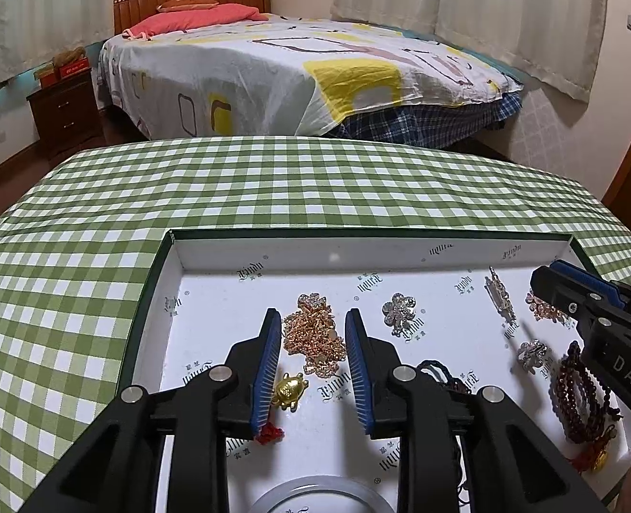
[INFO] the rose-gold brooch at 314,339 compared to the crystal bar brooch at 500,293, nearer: the rose-gold brooch
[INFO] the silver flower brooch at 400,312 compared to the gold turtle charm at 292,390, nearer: the gold turtle charm
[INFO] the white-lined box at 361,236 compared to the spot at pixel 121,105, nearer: the white-lined box at 361,236
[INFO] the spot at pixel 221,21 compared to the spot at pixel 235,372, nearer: the spot at pixel 235,372
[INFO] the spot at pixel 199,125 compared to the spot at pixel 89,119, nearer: the spot at pixel 199,125
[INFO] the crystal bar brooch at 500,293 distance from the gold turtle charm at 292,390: 16.4 centimetres
